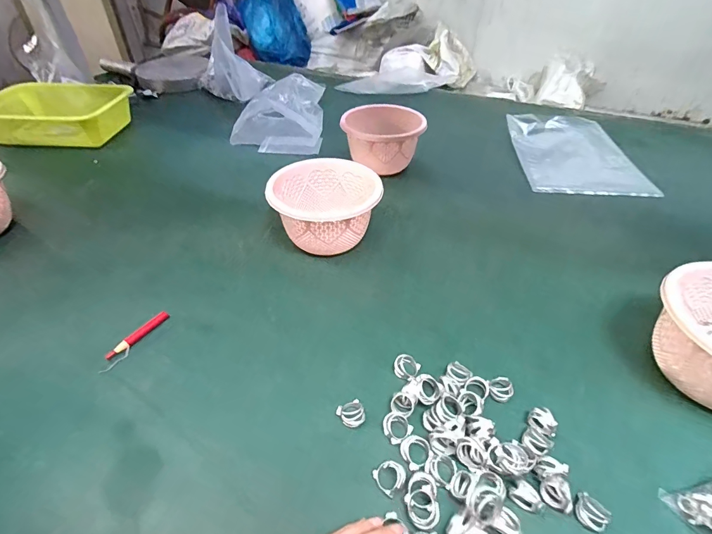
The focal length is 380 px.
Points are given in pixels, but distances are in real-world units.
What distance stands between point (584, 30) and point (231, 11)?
1.438 meters

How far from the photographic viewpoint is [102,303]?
18.55 inches

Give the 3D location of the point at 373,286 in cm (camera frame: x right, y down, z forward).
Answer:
(2.2, 2.6, 48.4)

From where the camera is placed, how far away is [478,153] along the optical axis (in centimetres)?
75.3

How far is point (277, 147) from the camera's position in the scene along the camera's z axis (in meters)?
0.778

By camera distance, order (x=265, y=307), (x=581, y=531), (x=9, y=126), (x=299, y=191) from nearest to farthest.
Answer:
(x=581, y=531), (x=265, y=307), (x=299, y=191), (x=9, y=126)

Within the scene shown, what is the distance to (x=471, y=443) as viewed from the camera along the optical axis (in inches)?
12.36

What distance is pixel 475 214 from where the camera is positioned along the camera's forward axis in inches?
23.76

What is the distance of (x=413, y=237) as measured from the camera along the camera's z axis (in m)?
0.555

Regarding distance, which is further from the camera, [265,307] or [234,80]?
[234,80]

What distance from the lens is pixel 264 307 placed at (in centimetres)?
46.6

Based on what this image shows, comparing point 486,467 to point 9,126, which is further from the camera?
point 9,126

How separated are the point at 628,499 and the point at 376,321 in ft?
0.872

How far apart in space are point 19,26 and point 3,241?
2.025 m

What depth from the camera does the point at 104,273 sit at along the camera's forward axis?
1.712 feet

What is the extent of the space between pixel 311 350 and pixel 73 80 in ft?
3.014

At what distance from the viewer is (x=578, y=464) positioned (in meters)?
0.321

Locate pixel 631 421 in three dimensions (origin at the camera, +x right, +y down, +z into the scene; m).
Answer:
(0.253, 0.142, 0.348)

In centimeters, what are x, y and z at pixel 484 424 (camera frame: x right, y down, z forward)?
(10.9, 13.4, 32.2)

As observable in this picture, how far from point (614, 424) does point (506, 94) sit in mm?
1617

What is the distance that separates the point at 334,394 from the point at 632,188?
0.616m

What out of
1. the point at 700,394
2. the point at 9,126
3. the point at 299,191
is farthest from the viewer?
the point at 9,126
